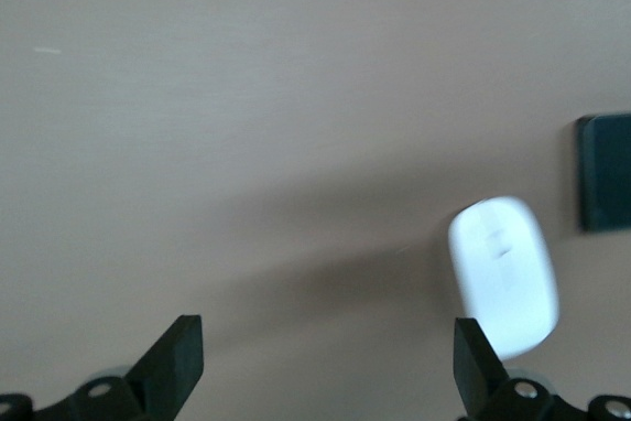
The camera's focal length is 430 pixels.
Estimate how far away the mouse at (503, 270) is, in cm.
25.3
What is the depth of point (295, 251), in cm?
27.8
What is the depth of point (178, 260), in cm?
26.7
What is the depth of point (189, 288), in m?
0.27
